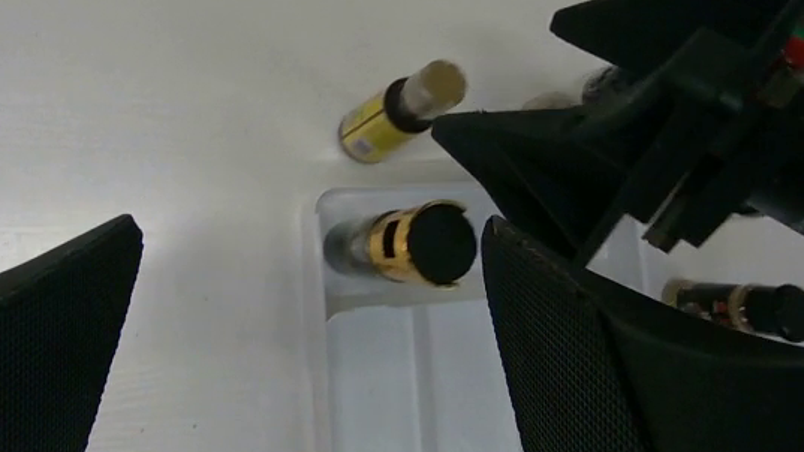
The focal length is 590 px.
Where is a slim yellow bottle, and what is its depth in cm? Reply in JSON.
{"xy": [396, 114], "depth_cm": 35.9}
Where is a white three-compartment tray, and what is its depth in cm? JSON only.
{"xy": [412, 401], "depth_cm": 43.8}
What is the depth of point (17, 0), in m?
0.420
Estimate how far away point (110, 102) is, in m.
0.424
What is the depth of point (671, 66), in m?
0.133
